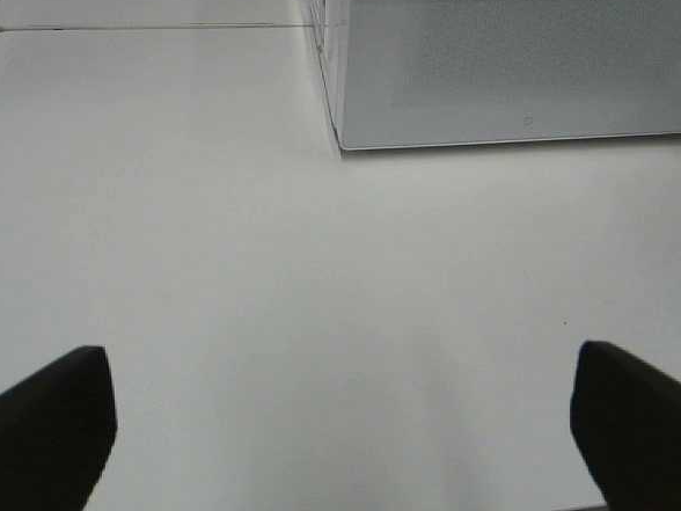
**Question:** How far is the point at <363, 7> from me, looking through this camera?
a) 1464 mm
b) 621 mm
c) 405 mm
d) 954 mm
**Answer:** c) 405 mm

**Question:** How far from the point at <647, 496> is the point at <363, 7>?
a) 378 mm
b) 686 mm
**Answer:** a) 378 mm

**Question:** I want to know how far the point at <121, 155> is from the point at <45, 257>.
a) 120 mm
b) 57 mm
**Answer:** a) 120 mm

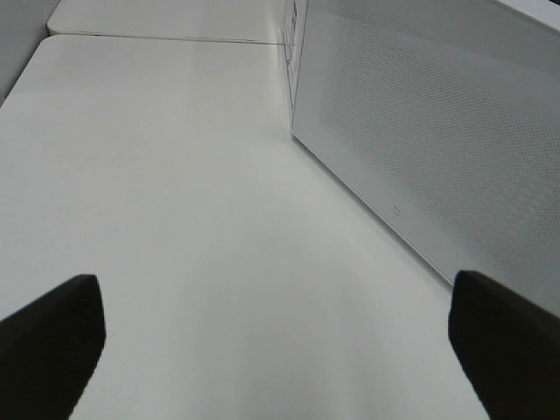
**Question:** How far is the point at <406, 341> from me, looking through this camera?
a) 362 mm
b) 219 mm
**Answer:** a) 362 mm

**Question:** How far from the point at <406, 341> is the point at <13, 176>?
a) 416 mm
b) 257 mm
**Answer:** a) 416 mm

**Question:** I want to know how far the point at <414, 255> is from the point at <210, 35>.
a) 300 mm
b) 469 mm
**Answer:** b) 469 mm

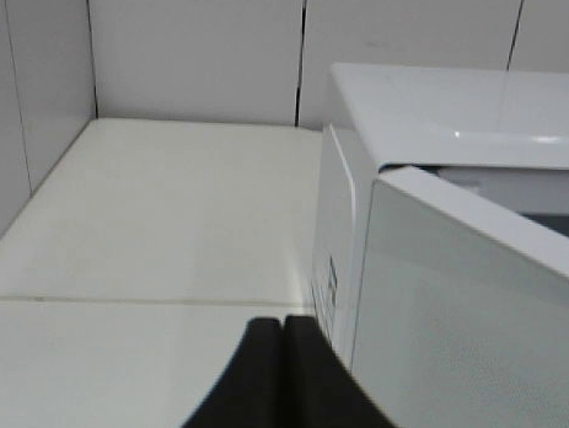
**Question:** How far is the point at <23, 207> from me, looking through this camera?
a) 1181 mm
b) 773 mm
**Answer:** b) 773 mm

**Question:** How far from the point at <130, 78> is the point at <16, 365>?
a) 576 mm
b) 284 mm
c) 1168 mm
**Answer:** a) 576 mm

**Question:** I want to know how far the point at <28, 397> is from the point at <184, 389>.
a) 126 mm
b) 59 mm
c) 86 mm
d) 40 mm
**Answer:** a) 126 mm

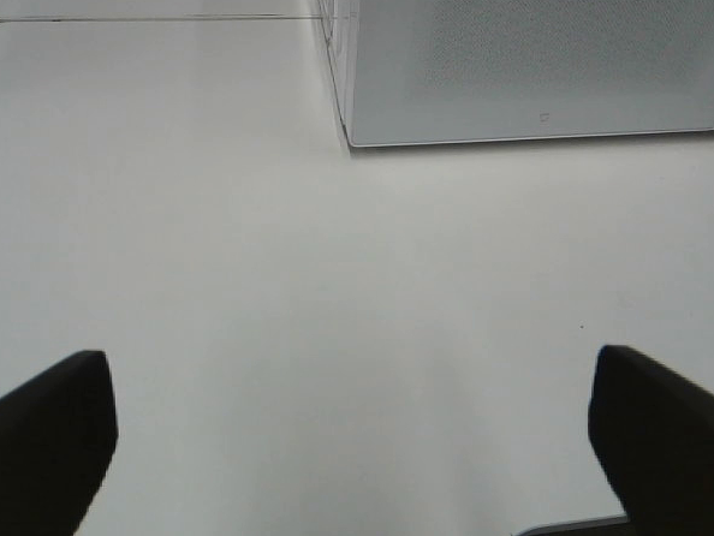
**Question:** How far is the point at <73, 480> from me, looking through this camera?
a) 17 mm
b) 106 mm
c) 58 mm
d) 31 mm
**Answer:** b) 106 mm

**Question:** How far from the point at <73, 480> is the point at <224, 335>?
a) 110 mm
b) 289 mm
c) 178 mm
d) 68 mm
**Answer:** b) 289 mm

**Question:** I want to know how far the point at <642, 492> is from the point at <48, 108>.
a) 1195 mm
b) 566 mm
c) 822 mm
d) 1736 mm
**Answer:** b) 566 mm

